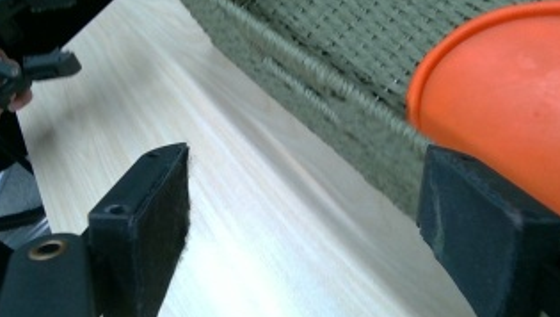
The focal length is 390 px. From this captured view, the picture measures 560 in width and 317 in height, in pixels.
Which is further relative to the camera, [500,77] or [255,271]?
[255,271]

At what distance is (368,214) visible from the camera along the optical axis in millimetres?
262

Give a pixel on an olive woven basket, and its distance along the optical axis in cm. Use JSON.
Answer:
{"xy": [308, 79], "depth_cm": 19.4}

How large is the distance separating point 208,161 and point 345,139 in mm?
147

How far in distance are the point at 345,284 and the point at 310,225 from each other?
0.152 ft

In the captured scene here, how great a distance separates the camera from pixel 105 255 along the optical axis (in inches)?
2.67

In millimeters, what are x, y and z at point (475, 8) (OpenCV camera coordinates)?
(148, -114, 292)

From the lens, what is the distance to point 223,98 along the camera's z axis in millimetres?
363

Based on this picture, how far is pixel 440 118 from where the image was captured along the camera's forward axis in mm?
247

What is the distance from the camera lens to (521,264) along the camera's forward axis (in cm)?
7.0

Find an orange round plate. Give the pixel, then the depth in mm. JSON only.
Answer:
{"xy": [546, 95], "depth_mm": 229}

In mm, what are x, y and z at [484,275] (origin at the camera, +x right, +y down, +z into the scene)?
(40, 23, 77)

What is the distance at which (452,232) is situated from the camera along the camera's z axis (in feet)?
0.288

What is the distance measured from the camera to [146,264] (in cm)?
7.2

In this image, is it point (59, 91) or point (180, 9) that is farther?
point (59, 91)

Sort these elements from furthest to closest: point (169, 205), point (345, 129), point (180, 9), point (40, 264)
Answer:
point (180, 9) → point (345, 129) → point (169, 205) → point (40, 264)

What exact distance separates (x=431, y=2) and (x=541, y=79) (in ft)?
0.374

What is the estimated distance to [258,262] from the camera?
27.9cm

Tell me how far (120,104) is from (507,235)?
0.425m
